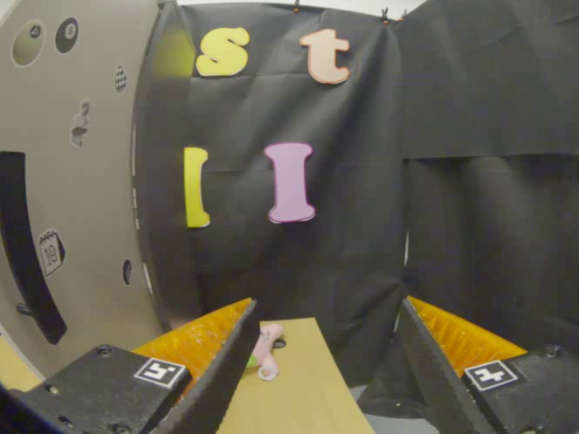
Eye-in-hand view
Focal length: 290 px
farther item, the small pink shoe @ (266, 352) vs the black cloth booth wall @ (547, 138) ... the small pink shoe
line length the black cloth booth wall @ (547, 138) to the small pink shoe @ (266, 352) ... 91 centimetres
the spot at (321, 187) camera range ... 99 centimetres
measured depth of the spot at (451, 203) ... 79 centimetres
farther one between the spot at (541, 334) and the spot at (340, 172) ... the spot at (340, 172)
the spot at (255, 176) vs the spot at (129, 258) nearer ... the spot at (129, 258)
